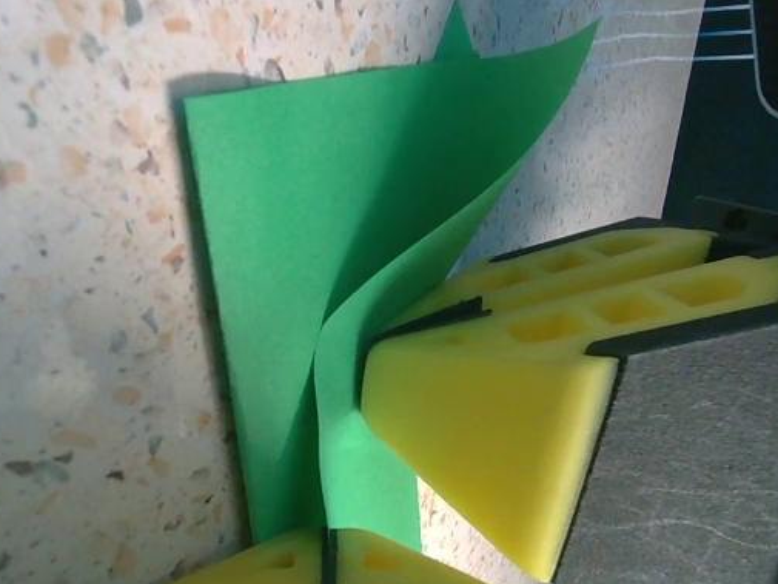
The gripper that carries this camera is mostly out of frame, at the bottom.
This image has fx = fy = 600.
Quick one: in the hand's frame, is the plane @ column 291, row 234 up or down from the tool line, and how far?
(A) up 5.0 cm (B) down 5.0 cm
A
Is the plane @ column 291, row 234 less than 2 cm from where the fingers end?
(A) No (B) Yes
A
